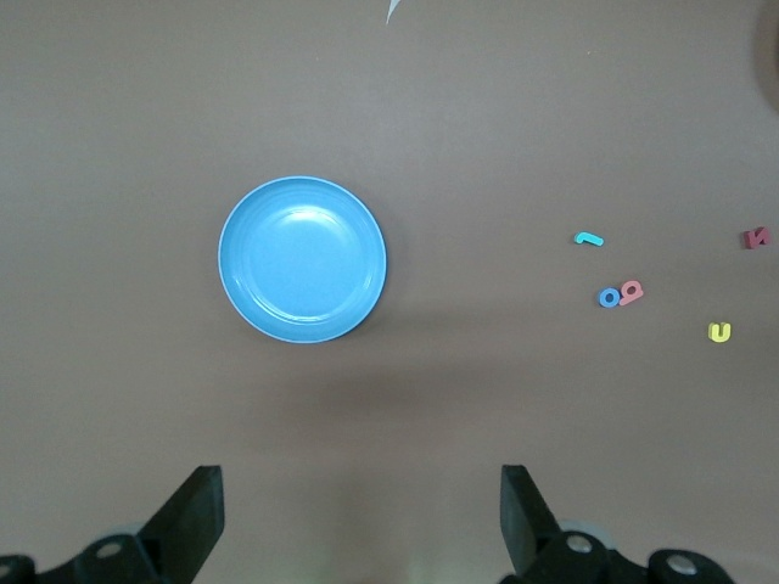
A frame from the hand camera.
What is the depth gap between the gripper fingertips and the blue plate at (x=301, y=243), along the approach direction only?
Around 412 mm

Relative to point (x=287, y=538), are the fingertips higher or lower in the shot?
Higher

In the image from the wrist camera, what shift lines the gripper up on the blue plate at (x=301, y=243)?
Left 101 mm, up 91 mm

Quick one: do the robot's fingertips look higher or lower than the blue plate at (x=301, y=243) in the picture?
Lower

